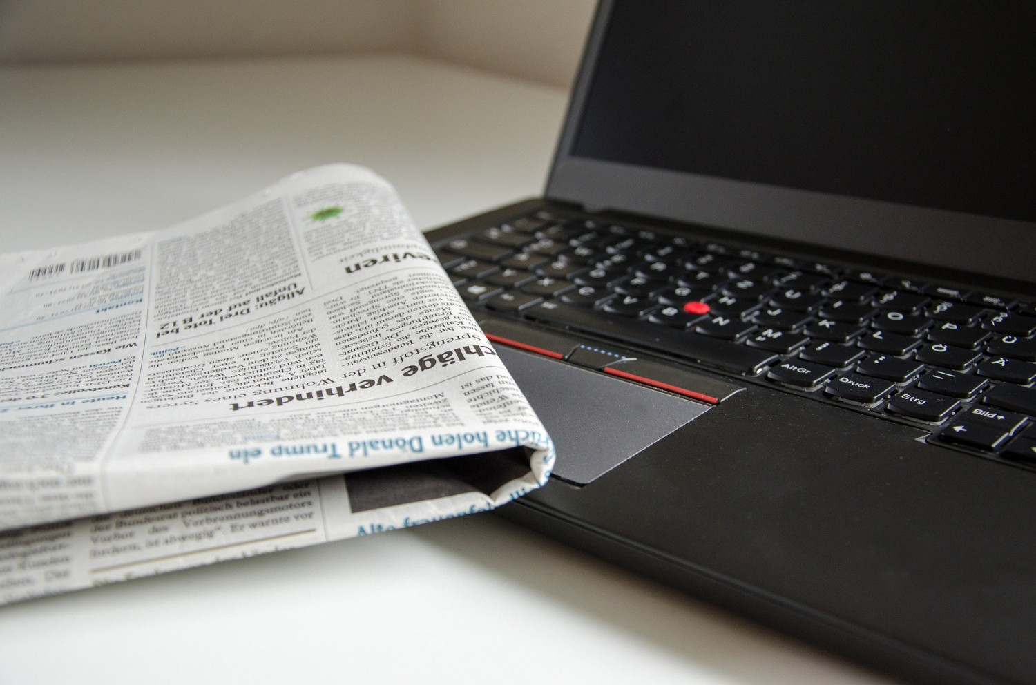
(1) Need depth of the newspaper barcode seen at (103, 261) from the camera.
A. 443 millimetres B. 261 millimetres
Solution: A.
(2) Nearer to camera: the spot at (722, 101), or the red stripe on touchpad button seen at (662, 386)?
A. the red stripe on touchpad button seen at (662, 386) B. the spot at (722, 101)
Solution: A.
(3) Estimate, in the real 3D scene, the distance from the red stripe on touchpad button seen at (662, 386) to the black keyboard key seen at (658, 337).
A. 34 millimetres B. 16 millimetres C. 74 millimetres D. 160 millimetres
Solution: A.
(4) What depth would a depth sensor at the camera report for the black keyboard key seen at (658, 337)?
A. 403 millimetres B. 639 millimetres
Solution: A.
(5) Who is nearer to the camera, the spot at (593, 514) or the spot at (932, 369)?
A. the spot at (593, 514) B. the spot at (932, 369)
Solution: A.
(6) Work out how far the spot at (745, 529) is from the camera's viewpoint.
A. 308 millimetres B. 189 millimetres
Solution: A.
